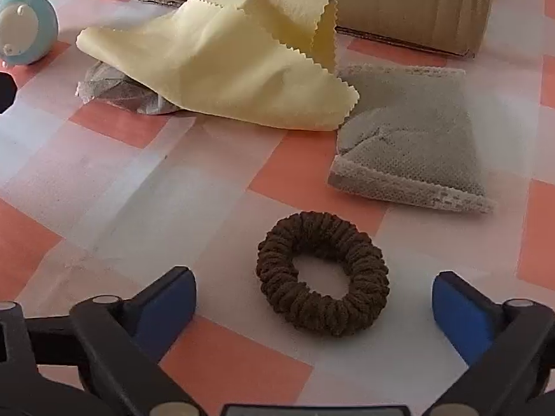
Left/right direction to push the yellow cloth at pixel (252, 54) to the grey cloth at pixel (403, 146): right.
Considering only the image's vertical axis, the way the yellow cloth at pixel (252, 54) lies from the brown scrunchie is up.
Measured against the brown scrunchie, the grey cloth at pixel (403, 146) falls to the right in the image.
